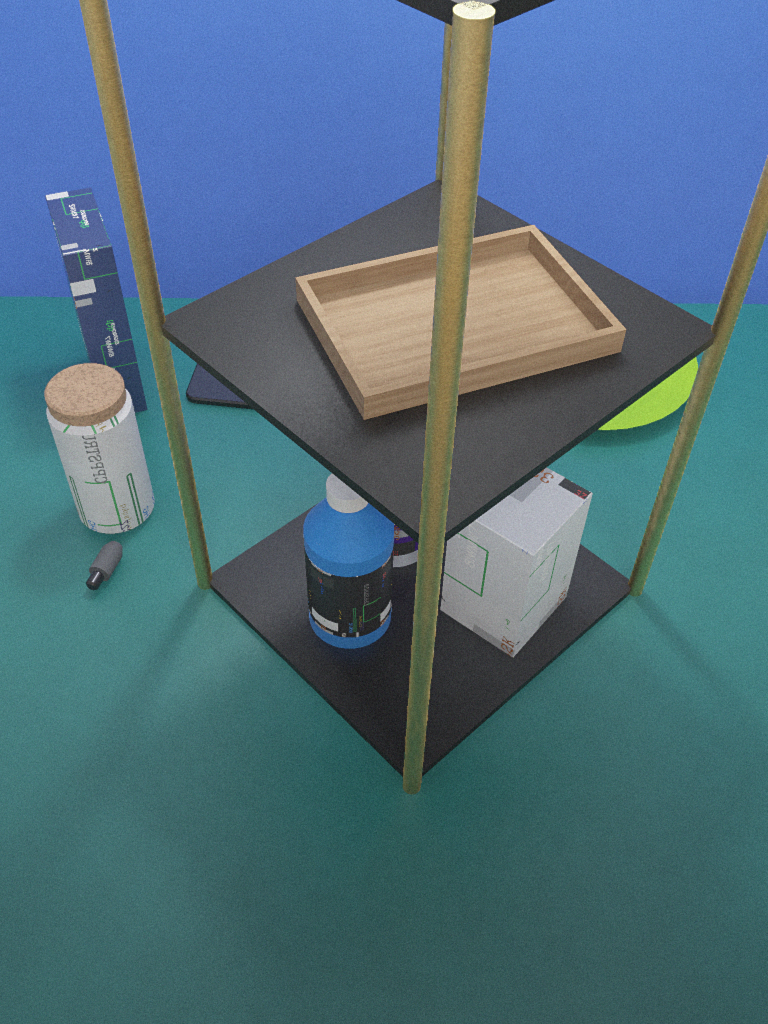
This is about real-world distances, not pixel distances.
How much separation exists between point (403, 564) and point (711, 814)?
0.983 ft

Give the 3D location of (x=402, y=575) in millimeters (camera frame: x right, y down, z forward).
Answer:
(15, 52, 825)

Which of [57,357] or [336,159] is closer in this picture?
[57,357]

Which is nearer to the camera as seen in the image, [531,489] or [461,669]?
[531,489]

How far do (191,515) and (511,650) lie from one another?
0.26 meters

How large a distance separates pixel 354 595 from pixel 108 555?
0.23 metres

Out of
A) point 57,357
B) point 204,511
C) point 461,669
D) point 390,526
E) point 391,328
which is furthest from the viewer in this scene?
point 57,357

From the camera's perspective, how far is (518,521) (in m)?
0.70

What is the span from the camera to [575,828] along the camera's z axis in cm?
69.2

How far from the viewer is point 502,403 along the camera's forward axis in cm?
57.9

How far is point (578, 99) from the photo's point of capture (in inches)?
45.97

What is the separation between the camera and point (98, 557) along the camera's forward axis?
0.82m

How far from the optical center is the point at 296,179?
124.3 centimetres

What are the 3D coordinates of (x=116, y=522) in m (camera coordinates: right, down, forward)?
(-0.224, 0.009, 0.842)

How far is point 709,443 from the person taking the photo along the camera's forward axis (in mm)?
944

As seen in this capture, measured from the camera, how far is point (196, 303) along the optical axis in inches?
25.06

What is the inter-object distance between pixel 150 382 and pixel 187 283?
41.4 centimetres
